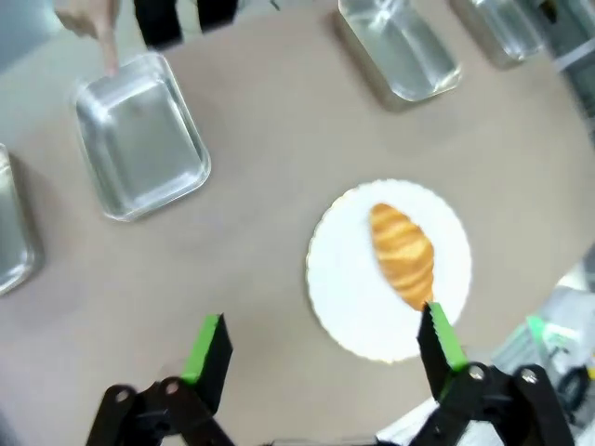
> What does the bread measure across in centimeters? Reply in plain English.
6.8 centimeters, roughly.
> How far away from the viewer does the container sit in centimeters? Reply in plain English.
38.0 centimeters from the camera.
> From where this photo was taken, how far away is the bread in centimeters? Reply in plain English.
Its depth is about 37.1 centimeters.
